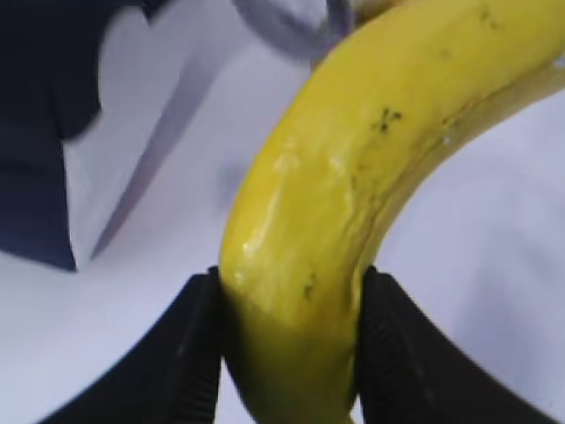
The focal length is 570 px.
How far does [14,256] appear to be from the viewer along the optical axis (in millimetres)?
308

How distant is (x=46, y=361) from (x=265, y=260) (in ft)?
0.74

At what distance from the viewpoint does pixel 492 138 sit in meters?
0.35

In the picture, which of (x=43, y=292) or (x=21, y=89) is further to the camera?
(x=43, y=292)

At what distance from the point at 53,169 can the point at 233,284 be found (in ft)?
0.49

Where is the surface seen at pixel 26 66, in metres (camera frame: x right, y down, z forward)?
(-0.088, -0.050, 0.197)

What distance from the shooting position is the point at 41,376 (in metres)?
0.28

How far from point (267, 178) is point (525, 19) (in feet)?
0.19

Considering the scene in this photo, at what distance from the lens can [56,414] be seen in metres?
0.07

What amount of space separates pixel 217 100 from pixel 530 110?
200 millimetres

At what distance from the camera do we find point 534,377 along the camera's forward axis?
29.4 centimetres

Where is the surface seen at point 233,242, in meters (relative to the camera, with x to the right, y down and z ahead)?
(-0.009, 0.006, 0.109)

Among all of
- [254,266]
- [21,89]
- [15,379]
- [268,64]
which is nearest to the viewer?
[254,266]

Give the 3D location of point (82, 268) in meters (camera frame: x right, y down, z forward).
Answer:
(-0.104, 0.029, 0.303)

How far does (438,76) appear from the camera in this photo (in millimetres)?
106

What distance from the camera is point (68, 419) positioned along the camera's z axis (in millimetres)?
72

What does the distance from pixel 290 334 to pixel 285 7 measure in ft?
1.07

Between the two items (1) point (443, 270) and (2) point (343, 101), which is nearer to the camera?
(2) point (343, 101)

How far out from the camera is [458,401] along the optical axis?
74 millimetres

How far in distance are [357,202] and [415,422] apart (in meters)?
0.04

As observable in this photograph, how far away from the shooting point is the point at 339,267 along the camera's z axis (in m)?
0.10

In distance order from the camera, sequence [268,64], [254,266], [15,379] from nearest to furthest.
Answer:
[254,266], [15,379], [268,64]
